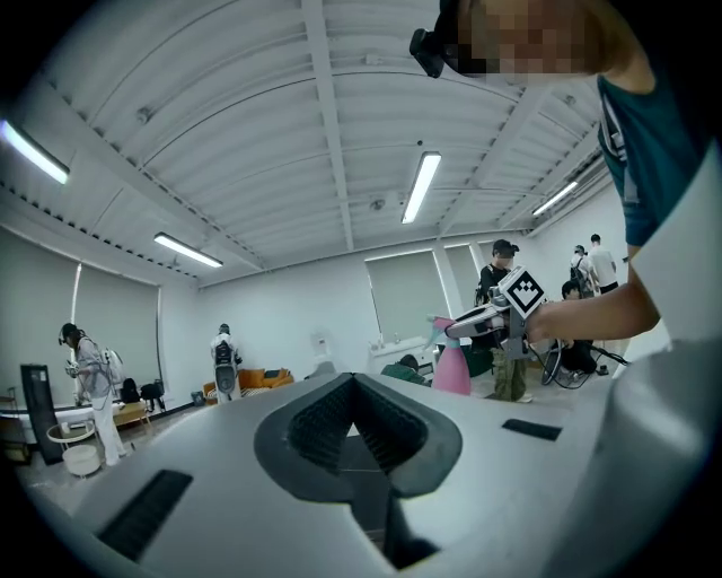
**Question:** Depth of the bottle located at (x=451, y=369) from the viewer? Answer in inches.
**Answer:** The bottle located at (x=451, y=369) sits about 12.1 in away.

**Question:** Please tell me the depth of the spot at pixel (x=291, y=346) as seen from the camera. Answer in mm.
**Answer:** Maybe 3288 mm.

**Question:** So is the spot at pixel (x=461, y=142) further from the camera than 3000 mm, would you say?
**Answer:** No.

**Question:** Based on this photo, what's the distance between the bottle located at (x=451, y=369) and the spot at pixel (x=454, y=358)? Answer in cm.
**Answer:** I get 2.4 cm.

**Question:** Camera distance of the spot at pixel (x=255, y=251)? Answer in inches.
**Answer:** Depth: 116.9 in.

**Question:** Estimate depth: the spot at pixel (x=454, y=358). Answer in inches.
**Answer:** Approximately 12.2 in.

